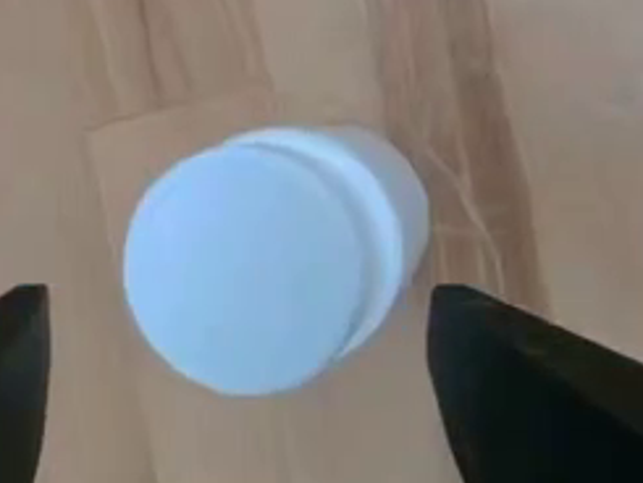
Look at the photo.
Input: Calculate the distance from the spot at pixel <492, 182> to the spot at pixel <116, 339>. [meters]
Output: 0.095
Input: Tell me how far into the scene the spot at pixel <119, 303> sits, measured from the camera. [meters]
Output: 0.203
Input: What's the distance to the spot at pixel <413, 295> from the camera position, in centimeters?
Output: 18.8
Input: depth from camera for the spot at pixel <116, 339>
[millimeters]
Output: 205
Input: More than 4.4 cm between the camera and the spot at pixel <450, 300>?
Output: Yes
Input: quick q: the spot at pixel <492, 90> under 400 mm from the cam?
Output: Yes
